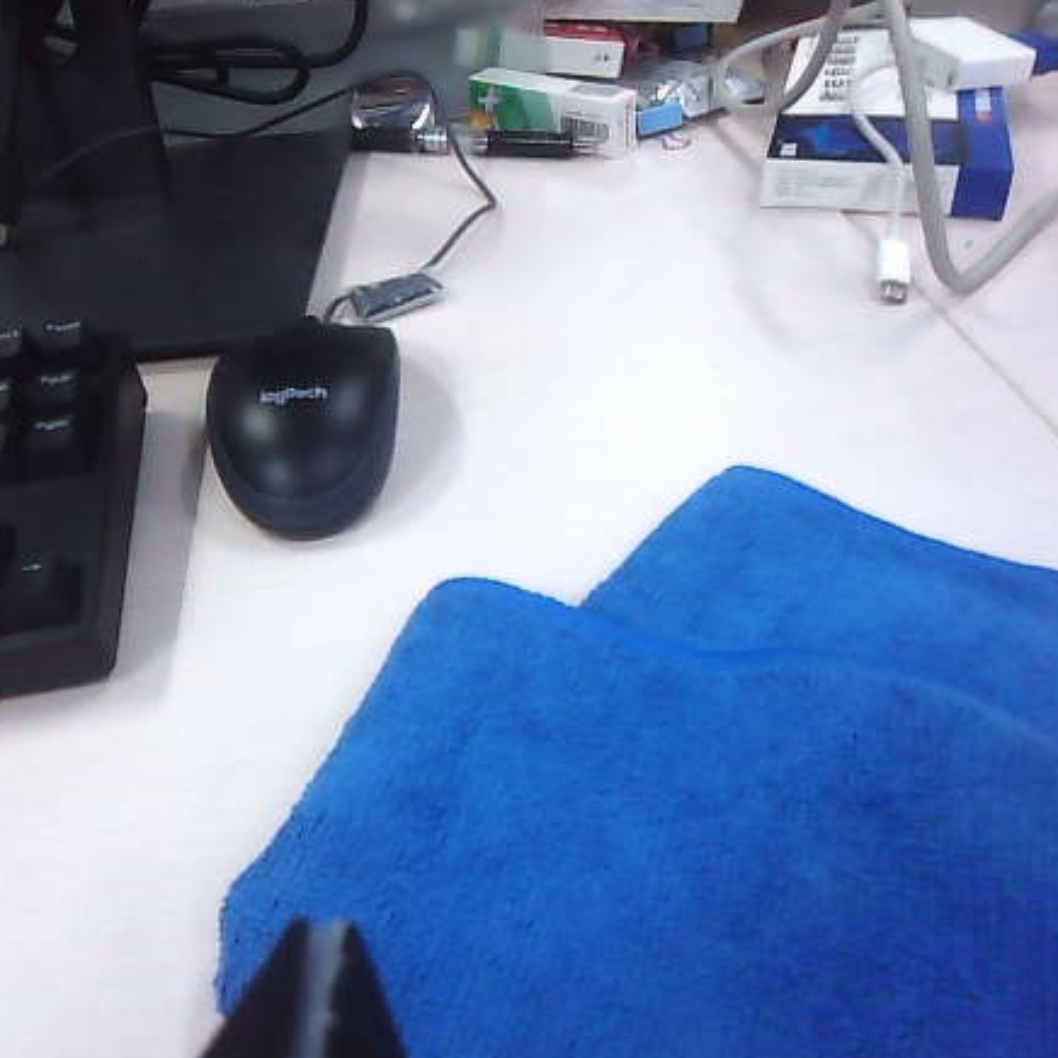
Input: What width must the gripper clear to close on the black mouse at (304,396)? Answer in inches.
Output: 2.3 inches
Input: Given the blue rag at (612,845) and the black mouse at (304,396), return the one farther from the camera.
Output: The black mouse
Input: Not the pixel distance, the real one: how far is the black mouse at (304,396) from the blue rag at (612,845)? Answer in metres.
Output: 0.169 metres
